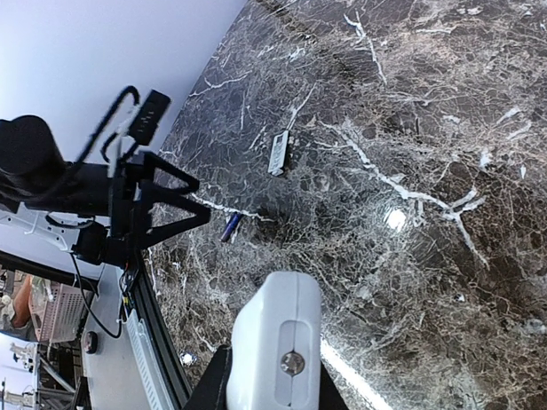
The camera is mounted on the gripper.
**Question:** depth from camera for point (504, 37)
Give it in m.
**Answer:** 0.184 m.

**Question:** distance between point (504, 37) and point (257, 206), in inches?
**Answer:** 12.6 in.

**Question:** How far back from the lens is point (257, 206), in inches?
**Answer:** 14.2 in.

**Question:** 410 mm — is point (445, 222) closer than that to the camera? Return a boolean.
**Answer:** True

